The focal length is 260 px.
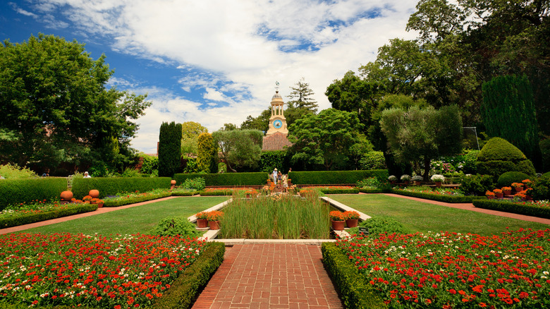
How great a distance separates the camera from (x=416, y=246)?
436cm

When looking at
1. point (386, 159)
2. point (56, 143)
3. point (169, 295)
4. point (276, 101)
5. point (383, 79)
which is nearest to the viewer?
point (169, 295)

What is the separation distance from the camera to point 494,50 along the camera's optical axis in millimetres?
22422

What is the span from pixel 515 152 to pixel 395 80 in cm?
1727

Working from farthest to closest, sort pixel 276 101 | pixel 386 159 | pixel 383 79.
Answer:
1. pixel 276 101
2. pixel 383 79
3. pixel 386 159

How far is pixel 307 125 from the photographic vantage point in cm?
2350

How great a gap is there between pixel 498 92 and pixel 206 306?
24.9 metres

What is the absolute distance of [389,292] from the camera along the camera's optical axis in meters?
2.83

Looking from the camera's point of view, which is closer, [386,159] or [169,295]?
[169,295]

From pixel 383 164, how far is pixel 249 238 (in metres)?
19.2

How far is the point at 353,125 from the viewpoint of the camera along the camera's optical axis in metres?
24.4

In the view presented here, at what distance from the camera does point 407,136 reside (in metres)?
17.8

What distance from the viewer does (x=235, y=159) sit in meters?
24.5

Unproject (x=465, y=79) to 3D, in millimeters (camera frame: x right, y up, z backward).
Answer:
(16695, 6598, -23188)

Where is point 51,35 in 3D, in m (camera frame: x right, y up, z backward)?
(-15.92, 8.45, -18.77)

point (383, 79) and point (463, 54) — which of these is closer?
point (463, 54)

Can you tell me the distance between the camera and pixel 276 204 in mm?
7043

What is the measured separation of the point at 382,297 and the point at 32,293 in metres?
3.83

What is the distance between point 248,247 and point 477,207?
10.1m

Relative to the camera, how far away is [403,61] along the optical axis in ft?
89.9

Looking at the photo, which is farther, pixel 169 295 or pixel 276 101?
pixel 276 101

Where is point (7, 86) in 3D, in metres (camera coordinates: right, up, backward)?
(-15.91, 4.04, -15.69)

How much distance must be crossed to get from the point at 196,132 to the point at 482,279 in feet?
178
